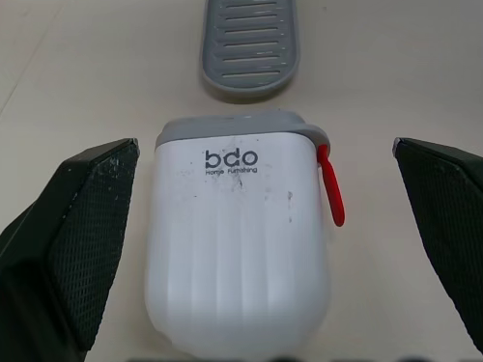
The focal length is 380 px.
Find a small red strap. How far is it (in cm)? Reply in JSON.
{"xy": [330, 189], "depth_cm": 15.2}
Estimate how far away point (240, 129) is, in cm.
14.6
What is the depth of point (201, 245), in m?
0.12
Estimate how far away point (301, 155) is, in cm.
13.8
